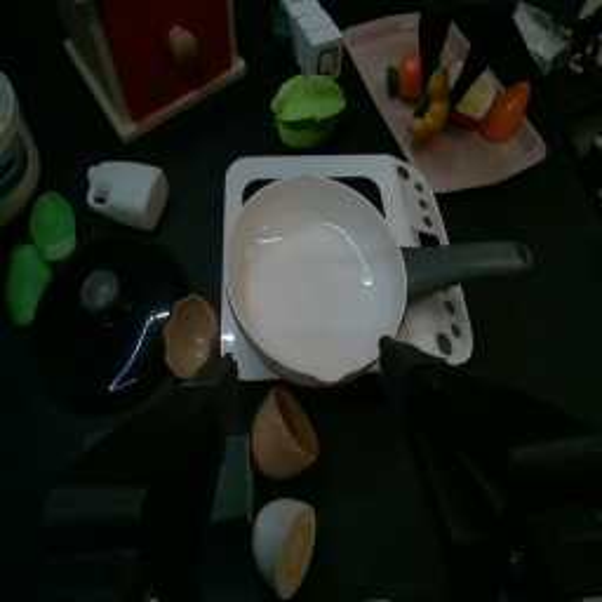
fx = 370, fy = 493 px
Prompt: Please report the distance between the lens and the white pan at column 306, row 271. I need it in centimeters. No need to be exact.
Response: That's 28 cm.

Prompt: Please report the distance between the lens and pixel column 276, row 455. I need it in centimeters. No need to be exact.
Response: That's 23 cm.

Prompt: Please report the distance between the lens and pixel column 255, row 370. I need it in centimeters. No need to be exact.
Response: That's 26 cm.

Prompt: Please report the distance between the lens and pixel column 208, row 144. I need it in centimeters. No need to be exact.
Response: That's 39 cm.

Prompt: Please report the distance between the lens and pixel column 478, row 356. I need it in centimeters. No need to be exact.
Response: That's 31 cm.

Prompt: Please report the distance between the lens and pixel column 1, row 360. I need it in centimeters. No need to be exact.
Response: That's 29 cm.

